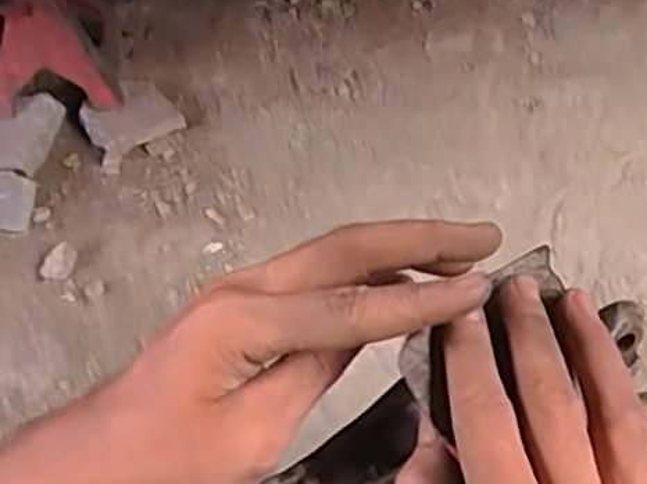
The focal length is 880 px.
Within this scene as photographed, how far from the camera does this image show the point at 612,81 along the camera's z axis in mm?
1115

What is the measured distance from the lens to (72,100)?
1.12 metres

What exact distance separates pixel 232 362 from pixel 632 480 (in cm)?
12.8

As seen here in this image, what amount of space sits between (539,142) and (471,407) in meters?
0.84

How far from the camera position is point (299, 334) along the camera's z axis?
278 millimetres

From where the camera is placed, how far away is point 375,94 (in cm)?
113.8

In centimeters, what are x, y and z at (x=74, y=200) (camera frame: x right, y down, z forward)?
(-29.4, -5.1, 107.2)

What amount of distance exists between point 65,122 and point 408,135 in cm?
43.0

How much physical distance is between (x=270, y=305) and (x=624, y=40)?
100.5cm

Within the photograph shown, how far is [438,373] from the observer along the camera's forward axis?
28.1cm

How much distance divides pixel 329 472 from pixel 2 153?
0.86 m

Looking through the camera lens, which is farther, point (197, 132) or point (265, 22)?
point (265, 22)

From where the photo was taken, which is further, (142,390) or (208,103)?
(208,103)

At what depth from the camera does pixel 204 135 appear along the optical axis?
43.88 inches

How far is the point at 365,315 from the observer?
271 millimetres

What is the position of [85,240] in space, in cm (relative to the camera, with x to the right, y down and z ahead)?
(-27.4, -0.3, 104.9)

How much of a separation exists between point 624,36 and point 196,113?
0.58 metres

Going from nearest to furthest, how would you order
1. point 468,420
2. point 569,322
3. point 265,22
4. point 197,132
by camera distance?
point 468,420 → point 569,322 → point 197,132 → point 265,22

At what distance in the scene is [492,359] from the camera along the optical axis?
0.919 ft

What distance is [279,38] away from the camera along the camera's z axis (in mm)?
1218

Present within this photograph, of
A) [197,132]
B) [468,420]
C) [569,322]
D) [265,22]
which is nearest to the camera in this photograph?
[468,420]

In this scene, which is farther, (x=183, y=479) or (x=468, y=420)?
(x=183, y=479)

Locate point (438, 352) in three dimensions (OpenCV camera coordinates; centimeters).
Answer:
(3.7, 3.5, 28.3)
